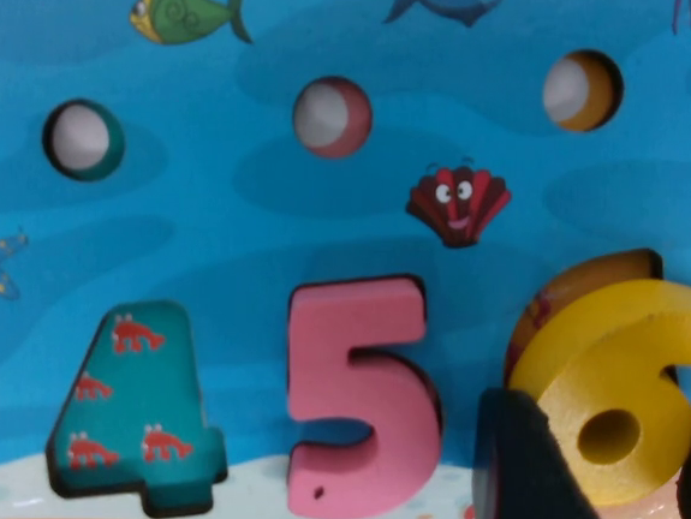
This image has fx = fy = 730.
Input: Tell me the distance from the camera to the point at (x=37, y=418).
Output: The camera is 126 millimetres from the point at (x=37, y=418).
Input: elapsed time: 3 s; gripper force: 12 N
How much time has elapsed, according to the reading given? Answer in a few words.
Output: 3 seconds
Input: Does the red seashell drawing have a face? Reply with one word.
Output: Yes
Input: i need the depth for the board at (x=250, y=208)
Output: The camera is 120 millimetres from the board at (x=250, y=208).
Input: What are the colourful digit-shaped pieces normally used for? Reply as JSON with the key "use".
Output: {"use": "helping children learn numbers by fitting pieces into a puzzle"}
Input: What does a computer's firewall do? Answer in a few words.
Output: Filters network traffic
Input: The point at (x=5, y=339) from the board at (x=250, y=208), distance?
Output: Somewhere around 47 millimetres.
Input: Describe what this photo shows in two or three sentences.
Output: A blue, sea-themed number puzzle is seen from close up, with a row of round holes above a row of digits. The pink piece sits in its slot, the slot on the left is empty and shows small red crab pictures, and a yellow piece is over the slot on the right. Dark gripper fingers reach in at the bottom right.
